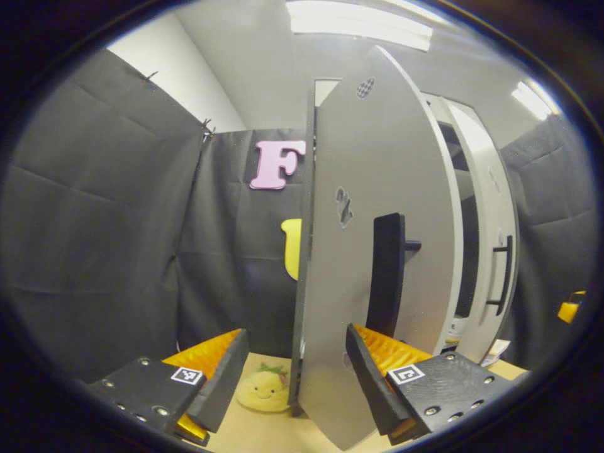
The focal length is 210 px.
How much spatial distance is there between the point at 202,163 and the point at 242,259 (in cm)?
65.8

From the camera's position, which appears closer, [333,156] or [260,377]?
[333,156]

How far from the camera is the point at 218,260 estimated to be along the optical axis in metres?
0.87

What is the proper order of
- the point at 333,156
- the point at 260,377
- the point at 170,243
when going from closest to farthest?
the point at 333,156 → the point at 260,377 → the point at 170,243

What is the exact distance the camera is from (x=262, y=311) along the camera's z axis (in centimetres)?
83.4

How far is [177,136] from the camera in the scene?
0.83 m

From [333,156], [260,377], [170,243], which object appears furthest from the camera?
[170,243]

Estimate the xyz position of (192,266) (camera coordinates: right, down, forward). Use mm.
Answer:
(-527, 220, 855)

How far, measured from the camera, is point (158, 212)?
0.75 m

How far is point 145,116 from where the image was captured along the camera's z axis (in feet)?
1.92

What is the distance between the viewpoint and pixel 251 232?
0.91m

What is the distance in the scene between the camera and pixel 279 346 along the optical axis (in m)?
0.80

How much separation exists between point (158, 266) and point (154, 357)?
0.51 meters

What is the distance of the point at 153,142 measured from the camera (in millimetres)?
683

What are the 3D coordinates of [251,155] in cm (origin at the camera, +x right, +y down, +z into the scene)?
(-27.4, -44.8, 101.8)

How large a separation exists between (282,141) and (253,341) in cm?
121.5

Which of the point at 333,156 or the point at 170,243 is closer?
the point at 333,156

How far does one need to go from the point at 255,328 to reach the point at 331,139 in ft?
2.99

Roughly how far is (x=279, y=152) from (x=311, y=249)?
2.742 ft

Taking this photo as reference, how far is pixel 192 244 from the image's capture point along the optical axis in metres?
0.88

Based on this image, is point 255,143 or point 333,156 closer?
point 333,156

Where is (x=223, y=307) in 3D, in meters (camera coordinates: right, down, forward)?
(-0.366, 0.434, 0.828)

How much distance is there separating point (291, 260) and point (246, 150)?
722mm
